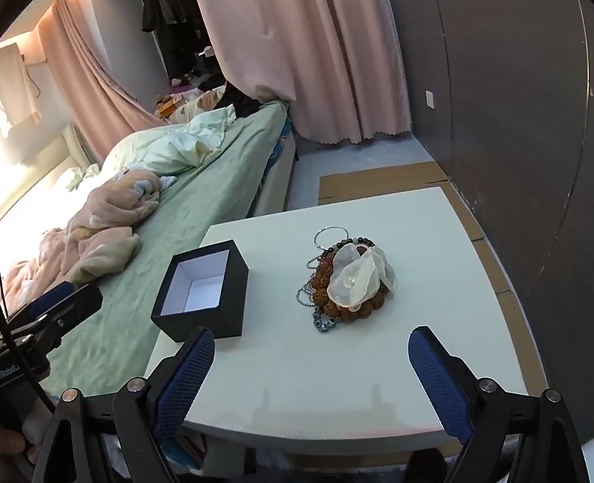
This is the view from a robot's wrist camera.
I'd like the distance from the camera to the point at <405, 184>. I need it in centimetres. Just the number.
120.5
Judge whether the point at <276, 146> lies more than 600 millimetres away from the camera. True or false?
True
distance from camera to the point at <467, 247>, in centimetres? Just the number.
28.7
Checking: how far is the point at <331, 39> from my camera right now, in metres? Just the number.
1.179
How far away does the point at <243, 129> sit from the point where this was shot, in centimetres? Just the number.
110.7
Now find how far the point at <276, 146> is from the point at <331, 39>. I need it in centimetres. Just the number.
77.0
